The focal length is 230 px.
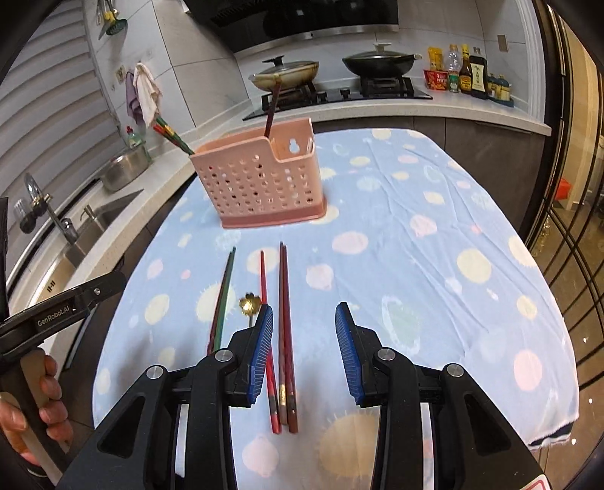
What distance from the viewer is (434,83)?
30.00 inches

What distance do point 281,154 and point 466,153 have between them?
73.6 cm

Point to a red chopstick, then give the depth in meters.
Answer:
[271, 382], 0.199 meters

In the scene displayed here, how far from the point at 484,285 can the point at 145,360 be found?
0.443 metres

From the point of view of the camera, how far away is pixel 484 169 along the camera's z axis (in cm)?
66.4

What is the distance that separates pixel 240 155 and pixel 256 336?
0.873ft

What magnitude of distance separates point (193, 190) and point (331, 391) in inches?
22.46

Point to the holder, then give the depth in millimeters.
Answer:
[261,181], 318 millimeters

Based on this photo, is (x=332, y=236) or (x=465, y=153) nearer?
(x=332, y=236)

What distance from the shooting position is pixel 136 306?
31.1 cm

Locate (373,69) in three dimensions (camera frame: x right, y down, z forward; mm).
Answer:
(280, -734, 687)

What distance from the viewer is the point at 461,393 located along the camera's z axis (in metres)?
0.052

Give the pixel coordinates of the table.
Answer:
(433, 234)

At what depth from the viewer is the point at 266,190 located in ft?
1.096

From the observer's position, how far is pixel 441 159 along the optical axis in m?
0.425

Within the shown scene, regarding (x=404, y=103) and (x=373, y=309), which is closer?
(x=373, y=309)

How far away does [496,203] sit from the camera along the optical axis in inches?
29.42

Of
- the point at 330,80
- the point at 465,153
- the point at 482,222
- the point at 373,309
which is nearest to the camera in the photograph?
the point at 373,309

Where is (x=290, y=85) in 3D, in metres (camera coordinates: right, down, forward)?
(-0.055, -0.715, 0.808)

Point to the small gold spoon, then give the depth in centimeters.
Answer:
[249,301], 26.5 centimeters

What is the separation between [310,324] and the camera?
240 mm
